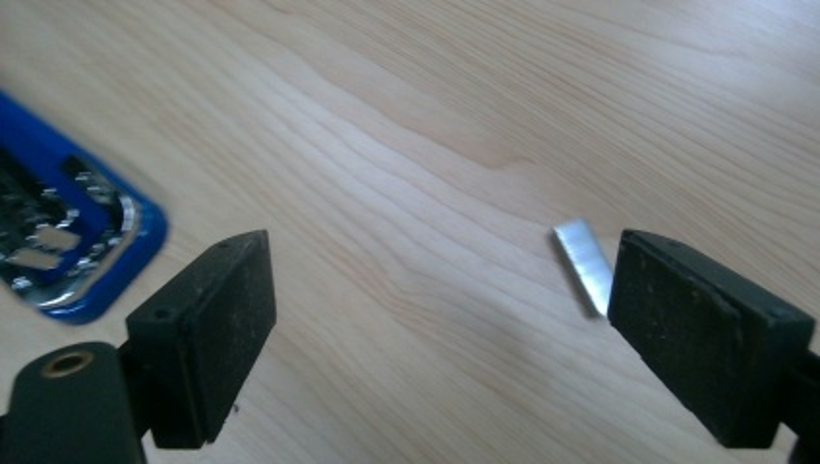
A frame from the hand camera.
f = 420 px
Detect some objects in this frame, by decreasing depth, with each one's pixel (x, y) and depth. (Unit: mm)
blue plastic case: [74, 232]; 159 mm
silver metal strip: [588, 263]; 154 mm

